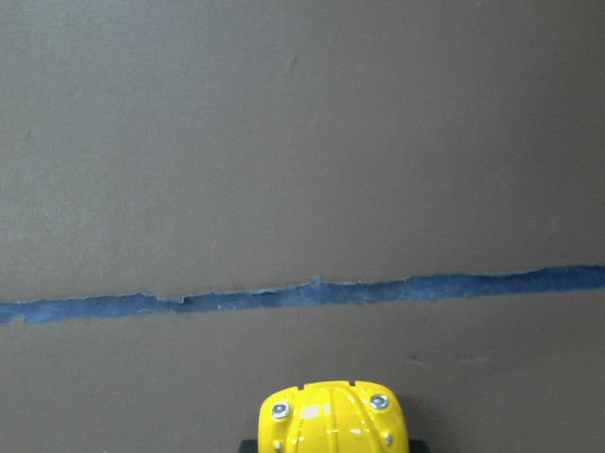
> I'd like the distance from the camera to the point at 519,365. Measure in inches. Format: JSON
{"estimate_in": 6.6}
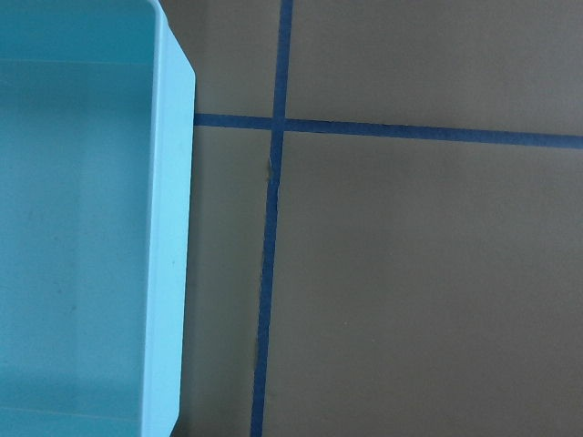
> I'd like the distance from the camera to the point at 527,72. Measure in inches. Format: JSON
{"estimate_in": 13.4}
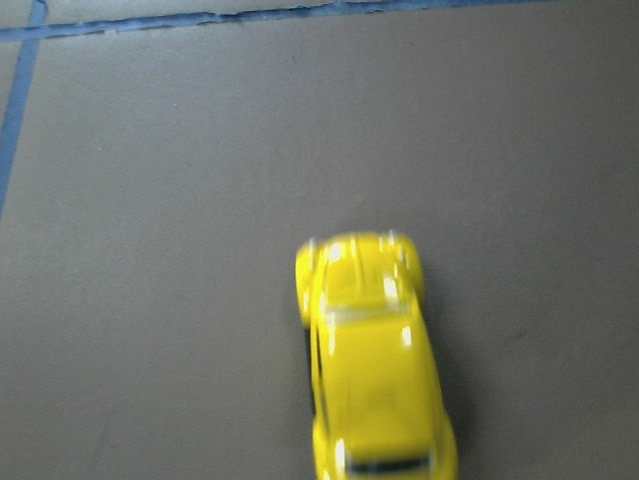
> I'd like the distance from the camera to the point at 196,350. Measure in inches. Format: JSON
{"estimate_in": 7.3}
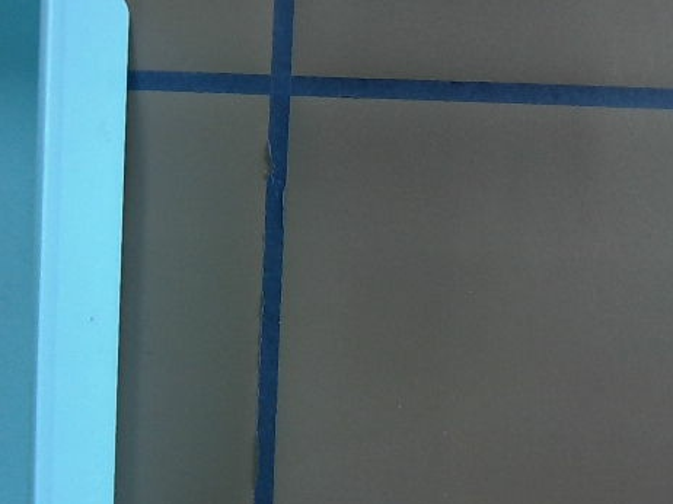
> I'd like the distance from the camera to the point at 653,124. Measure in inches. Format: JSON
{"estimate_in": 13.3}
